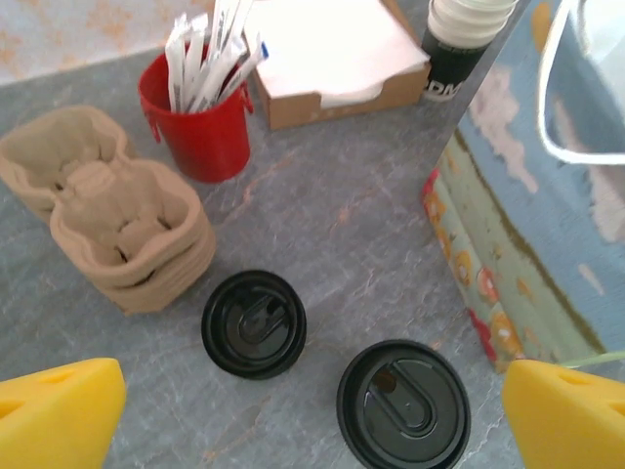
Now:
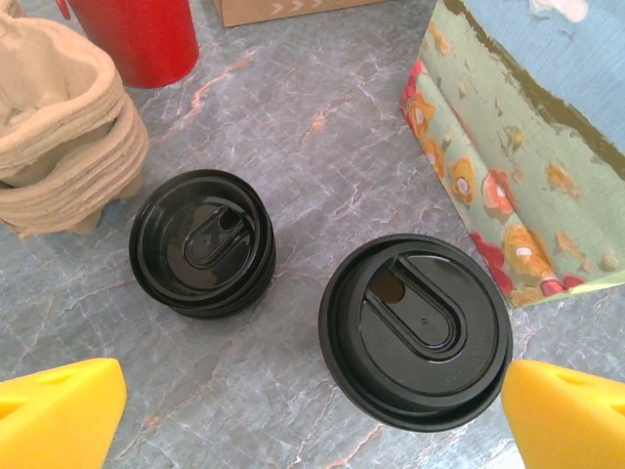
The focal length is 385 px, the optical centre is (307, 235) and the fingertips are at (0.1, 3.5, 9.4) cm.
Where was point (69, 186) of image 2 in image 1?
[165, 284]
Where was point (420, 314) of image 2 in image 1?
[405, 402]
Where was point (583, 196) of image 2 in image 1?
[538, 306]
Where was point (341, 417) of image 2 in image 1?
[351, 461]
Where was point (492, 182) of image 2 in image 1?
[484, 275]
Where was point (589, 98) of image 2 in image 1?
[538, 243]
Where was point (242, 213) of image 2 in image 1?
[284, 303]
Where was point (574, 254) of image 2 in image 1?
[535, 344]
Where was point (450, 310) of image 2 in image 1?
[426, 400]
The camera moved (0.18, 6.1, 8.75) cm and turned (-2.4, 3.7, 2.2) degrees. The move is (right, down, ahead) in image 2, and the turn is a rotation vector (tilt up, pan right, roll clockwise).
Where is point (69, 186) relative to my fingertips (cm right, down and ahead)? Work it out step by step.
Match in image 1: (165, 284)
Lens distortion: small
With the camera's turn undone = (165, 284) rotated by (2.4, -3.7, -2.2) degrees = (139, 275)
Parallax in y = 275 - 186 = 89 px
Pixels from centre = 275 - 235 = 40 px
Depth = (focal length × move down - pixels from centre × move ahead) / parallax = (385 × 6.1 - 40 × 8.75) / 89 = (2348.5 - 350) / 89 = 1998.5 / 89 = 22.5 cm
Right of the camera ≈ -14.1 cm
Down from the camera ≈ -2.9 cm
Offset = (right, down, depth) - fingertips = (-14.1, -2.9, 22.5) - (0.1, 3.5, 9.4) = (-14.2, -6.4, 13.1) cm
Would the fingertips close on that exact spot? no
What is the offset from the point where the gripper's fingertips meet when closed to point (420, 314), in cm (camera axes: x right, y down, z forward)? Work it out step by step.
Match in image 1: (405, 402)
Lens distortion: small
With the camera's turn undone = (405, 402) rotated by (2.4, -3.7, -2.2) degrees = (383, 378)
Parallax in y = 378 - 314 = 64 px
Pixels from centre = 378 - 235 = 143 px
Depth = (focal length × move down - pixels from centre × move ahead) / parallax = (385 × 6.1 - 143 × 8.75) / 64 = (2348.5 - 1251.25) / 64 = 1097.25 / 64 = 17.1 cm
Right of the camera = (x - centre x) × depth / focal length = (420 - 307) × 17.1 / 385 = 5.0 cm
Down from the camera = (y - centre y) × depth / focal length = (314 - 235) × 17.1 / 385 = 3.5 cm
Offset = (right, down, depth) - fingertips = (5.0, 3.5, 17.1) - (0.1, 3.5, 9.4) = (4.9, 0.0, 7.7) cm
Would the fingertips close on that exact spot? no
